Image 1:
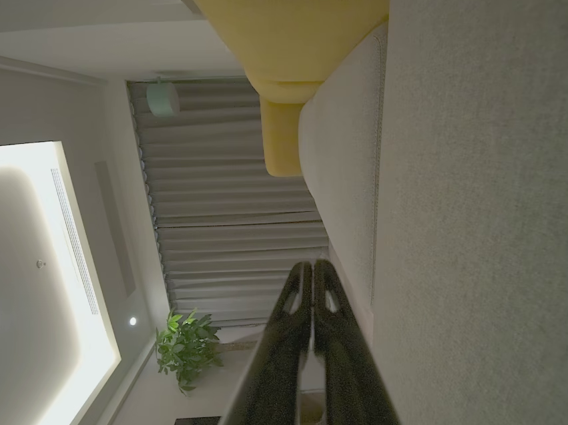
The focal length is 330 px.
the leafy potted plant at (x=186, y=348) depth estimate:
3.35 m.
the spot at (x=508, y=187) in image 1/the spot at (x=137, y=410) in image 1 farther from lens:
The spot at (x=137, y=410) in image 1.
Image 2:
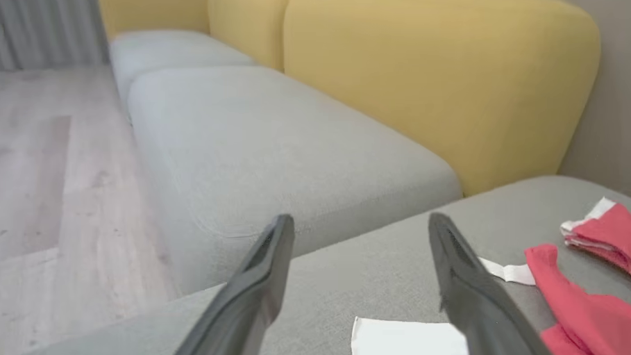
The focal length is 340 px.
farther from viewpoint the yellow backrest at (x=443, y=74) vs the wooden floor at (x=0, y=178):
The wooden floor.
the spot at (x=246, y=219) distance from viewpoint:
0.53 m.
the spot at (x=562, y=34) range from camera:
0.60 m.
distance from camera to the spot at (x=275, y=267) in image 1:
4.06 m.
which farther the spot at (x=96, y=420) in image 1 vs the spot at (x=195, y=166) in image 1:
The spot at (x=195, y=166) in image 1.
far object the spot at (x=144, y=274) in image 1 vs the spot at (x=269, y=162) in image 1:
The spot at (x=144, y=274) in image 1.
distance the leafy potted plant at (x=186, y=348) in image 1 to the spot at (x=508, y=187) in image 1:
3.67 m.
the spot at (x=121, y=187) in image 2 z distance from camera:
1.27 m.
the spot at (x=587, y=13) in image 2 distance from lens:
0.72 m.
